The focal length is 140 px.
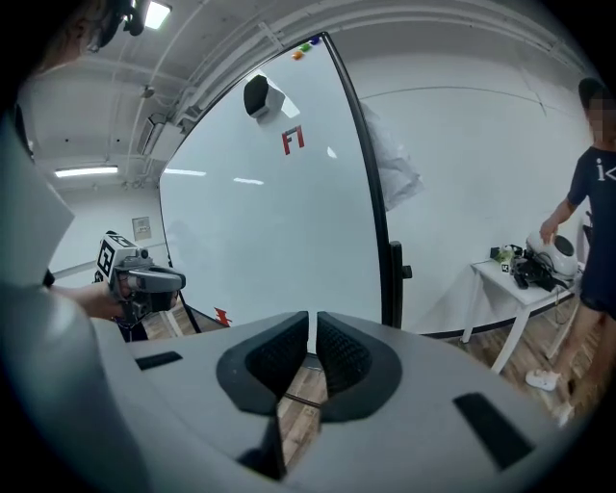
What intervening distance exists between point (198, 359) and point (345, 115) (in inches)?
14.22

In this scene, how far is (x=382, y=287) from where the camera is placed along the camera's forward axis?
260mm

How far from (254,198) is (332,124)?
0.24 metres

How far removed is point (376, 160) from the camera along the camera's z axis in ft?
0.78

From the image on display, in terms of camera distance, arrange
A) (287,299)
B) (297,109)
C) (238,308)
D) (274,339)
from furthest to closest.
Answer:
(238,308)
(287,299)
(297,109)
(274,339)

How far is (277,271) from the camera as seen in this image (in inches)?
14.11

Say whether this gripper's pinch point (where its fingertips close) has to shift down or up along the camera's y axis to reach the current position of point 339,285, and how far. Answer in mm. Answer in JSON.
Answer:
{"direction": "down", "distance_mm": 37}

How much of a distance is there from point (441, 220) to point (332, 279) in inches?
16.15

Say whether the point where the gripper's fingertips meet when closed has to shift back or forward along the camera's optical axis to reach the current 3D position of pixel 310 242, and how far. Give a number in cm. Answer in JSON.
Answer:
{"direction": "forward", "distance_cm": 20.1}

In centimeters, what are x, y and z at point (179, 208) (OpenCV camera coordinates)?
(-63.0, -16.8, 54.9)

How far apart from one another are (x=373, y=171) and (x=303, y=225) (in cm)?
17.2

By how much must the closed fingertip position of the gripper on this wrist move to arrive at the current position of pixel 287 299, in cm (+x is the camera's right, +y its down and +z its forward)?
(-5.5, 9.6, 26.0)

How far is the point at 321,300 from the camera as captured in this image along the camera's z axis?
32.5 centimetres

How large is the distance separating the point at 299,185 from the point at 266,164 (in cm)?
10.8

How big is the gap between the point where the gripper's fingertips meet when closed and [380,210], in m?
0.21

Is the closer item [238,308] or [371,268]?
[371,268]

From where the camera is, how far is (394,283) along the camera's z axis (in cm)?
24.0

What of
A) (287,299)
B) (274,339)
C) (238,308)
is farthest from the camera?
(238,308)

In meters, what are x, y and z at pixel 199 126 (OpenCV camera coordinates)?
(-0.443, -0.466, 0.399)

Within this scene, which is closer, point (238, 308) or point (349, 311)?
point (349, 311)

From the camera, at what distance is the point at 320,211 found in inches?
11.20

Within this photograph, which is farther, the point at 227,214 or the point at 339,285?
the point at 227,214

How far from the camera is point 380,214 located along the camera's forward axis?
0.780 feet

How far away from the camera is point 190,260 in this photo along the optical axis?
0.58m

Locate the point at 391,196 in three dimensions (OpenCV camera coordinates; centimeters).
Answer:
(15.5, -8.9, 25.1)

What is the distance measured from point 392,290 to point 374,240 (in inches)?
4.00

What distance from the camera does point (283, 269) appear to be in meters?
0.35
